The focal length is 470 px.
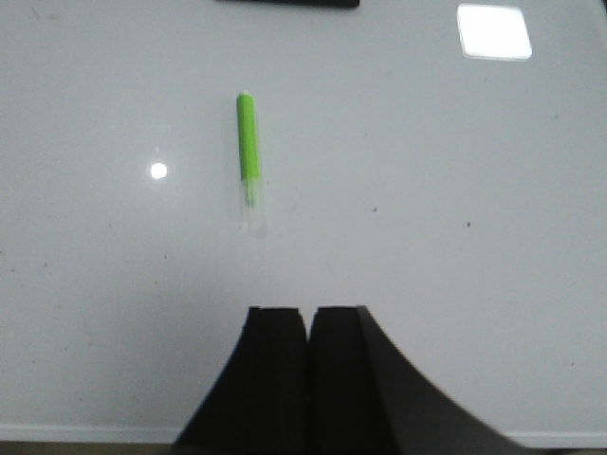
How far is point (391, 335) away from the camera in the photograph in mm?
358

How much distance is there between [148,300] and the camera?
1.178 ft

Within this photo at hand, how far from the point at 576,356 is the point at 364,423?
0.35m

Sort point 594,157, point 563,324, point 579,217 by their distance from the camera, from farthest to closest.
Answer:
point 594,157
point 579,217
point 563,324

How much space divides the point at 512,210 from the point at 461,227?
0.166 ft

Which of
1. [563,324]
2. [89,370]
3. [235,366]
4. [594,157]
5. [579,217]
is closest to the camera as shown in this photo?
[235,366]

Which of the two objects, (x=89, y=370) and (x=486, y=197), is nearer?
(x=89, y=370)

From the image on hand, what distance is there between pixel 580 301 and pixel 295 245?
23.4 cm

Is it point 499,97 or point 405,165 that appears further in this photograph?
point 499,97

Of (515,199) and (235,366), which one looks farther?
(515,199)

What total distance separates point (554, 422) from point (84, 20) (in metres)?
0.55

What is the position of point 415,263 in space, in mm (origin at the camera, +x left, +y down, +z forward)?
(-95, 38, 385)

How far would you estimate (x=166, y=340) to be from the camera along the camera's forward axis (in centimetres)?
34.6

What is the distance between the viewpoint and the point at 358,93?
45.9 cm

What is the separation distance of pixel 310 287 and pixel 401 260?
0.261ft

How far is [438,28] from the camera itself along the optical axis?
0.50 meters

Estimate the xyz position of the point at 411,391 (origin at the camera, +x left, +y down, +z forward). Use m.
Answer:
(-0.020, 0.031, 0.084)

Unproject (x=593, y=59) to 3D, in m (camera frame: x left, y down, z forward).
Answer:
(-0.310, -0.167, 0.498)

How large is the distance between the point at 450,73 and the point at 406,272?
0.22 meters

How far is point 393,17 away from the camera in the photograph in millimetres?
508

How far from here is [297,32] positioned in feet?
1.61

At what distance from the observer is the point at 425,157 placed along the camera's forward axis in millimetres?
431

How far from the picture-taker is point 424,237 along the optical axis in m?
0.40
